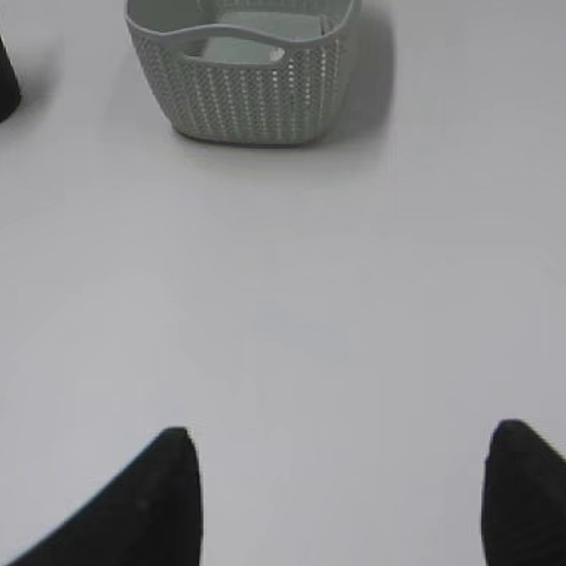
### Is the basket at (245, 88) within 3 cm of the gripper's line of approach? Answer in JSON.
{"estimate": false}

### What's the remaining forward stroke to the basket at (245, 88) (cm)? Answer in JSON.
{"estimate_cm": 39.4}

